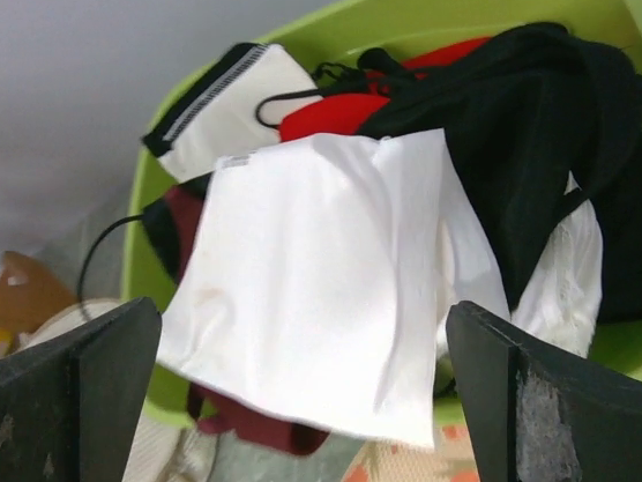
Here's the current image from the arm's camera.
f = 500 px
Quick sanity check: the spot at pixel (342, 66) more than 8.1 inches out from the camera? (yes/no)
yes
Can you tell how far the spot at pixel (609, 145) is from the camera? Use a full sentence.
From the viewpoint of this photo, the spot at pixel (609, 145) is 8.8 inches away.
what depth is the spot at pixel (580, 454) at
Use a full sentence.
The image puts the spot at pixel (580, 454) at a depth of 2.9 inches.
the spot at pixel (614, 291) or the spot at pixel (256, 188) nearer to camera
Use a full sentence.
Comparing the spot at pixel (614, 291) and the spot at pixel (256, 188), the smaller distance from the camera belongs to the spot at pixel (614, 291).
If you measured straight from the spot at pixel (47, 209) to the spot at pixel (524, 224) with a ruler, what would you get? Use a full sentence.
The distance of the spot at pixel (47, 209) from the spot at pixel (524, 224) is about 19.8 inches.
